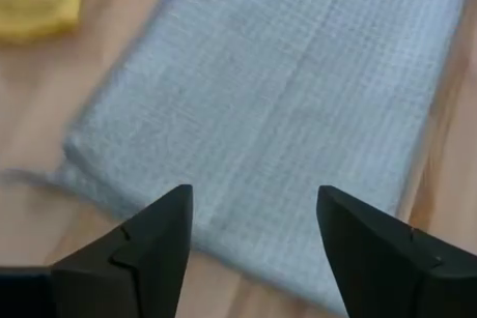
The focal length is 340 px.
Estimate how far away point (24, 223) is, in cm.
18.3
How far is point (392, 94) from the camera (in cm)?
24.5
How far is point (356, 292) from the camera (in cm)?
8.1
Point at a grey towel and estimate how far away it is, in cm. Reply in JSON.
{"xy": [261, 103], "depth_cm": 22.4}
